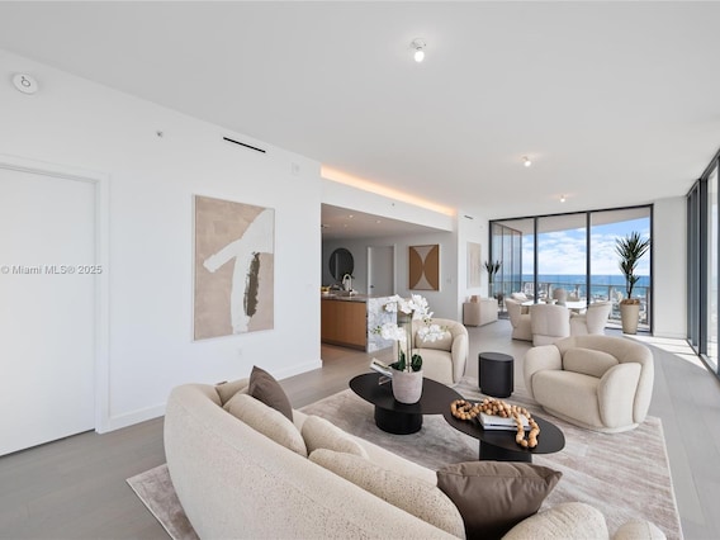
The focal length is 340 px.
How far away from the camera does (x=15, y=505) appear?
2.01m

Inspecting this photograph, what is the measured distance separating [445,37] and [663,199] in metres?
7.95

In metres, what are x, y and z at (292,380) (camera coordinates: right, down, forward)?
(-0.88, 1.42, 4.39)

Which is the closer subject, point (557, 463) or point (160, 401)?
point (557, 463)

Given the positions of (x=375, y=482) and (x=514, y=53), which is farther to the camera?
(x=514, y=53)

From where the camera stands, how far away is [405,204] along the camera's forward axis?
287 inches

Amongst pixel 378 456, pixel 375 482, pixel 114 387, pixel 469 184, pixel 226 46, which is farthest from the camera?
pixel 469 184

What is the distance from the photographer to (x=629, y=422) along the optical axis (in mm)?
3191

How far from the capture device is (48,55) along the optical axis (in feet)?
8.32

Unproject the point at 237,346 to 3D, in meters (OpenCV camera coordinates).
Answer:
(-1.45, 0.90, 3.98)

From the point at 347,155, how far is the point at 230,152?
63.6 inches

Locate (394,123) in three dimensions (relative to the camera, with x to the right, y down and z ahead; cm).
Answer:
(37, -160, 379)

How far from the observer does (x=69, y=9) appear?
2.10 metres

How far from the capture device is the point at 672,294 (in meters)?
7.66

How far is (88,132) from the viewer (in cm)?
286

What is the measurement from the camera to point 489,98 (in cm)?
326

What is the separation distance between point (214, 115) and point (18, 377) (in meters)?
2.89

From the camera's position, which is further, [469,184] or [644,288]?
[644,288]

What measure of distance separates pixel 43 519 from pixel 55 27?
3.13 meters

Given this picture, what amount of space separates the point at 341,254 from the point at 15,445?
8984 millimetres

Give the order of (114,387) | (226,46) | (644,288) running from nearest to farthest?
(226,46), (114,387), (644,288)

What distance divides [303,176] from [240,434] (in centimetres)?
394

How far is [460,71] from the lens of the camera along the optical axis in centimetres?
282
